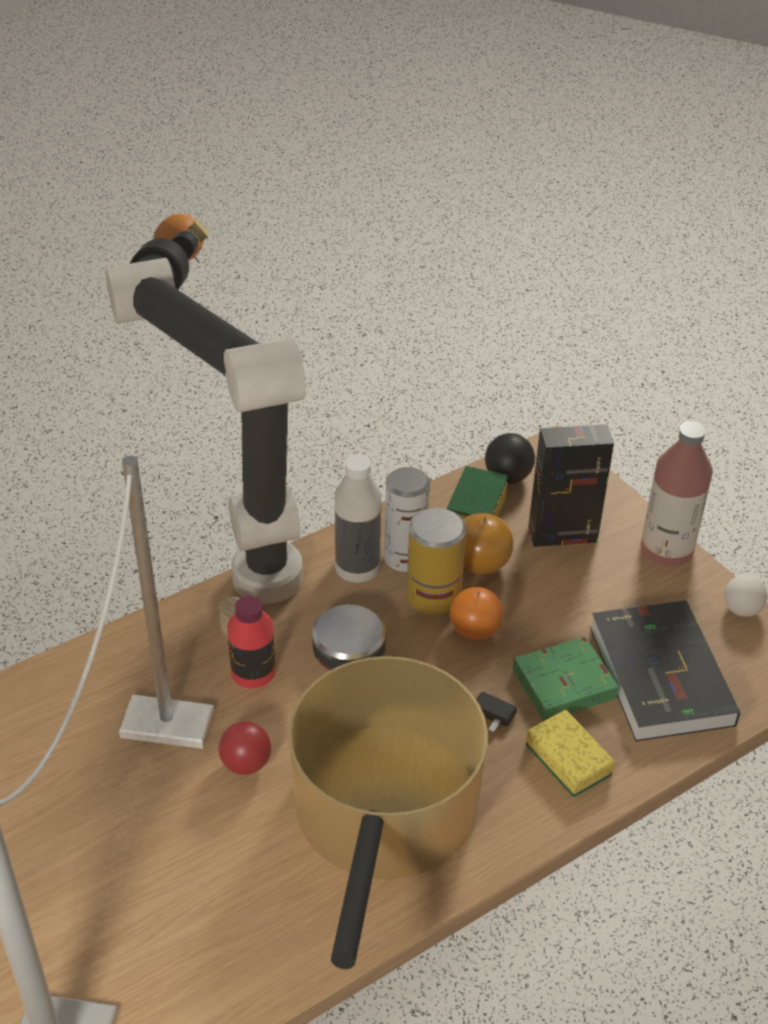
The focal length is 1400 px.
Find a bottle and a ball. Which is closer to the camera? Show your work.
Bottle: at (357, 522), depth ≈ 164.6 cm
Ball: at (244, 748), depth ≈ 146.6 cm
Compare the depths: 146.6 < 164.6
Closer: ball
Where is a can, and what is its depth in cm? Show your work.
Pixel: (435, 560)
Opposite edges: (432, 615), (438, 508)
Apparent size = √((438 - 432)² + (615 - 508)²) = 107 px
Actual size ≈ 13.2 cm
Distance from the camera = focal length × actual size / apparent size = 1400 × 13.2 / 107 = 172.7 cm
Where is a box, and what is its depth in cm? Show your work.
Pixel: (570, 484)
Opposite edges: (533, 481), (606, 489)
Apparent size = √((606 - 533)² + (489 - 481)²) = 73 px
Actual size ≈ 9.1 cm
Distance from the camera = focal length × actual size / apparent size = 1400 × 9.1 / 73 = 174.5 cm
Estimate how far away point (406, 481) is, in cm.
165.1
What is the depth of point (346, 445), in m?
3.008
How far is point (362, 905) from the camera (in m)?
1.241
